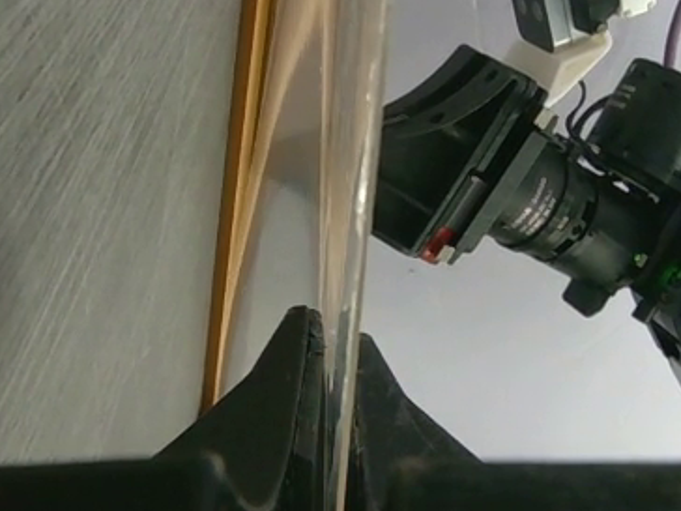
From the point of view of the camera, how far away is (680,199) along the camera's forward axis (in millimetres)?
431

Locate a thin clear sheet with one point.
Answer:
(345, 8)

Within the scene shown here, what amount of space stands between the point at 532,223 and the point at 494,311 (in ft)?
1.02

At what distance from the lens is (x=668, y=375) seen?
748 millimetres

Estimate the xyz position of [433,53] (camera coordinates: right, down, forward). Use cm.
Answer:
(6.3, -13.7, 54.2)

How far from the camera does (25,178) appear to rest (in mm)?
126

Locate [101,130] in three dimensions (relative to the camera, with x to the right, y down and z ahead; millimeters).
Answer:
(-48, -26, 163)

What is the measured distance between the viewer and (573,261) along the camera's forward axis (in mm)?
439

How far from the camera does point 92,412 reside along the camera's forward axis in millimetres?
194

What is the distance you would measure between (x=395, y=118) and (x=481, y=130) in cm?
4.2

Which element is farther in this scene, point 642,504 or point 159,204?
point 159,204

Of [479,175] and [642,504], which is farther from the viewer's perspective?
[479,175]

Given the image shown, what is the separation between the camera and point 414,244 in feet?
1.28

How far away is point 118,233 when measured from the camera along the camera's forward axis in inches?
7.58

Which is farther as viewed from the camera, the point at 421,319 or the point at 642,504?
the point at 421,319

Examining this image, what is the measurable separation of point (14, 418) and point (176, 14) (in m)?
0.12

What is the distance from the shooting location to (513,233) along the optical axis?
41.5 centimetres

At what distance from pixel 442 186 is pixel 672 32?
240 millimetres
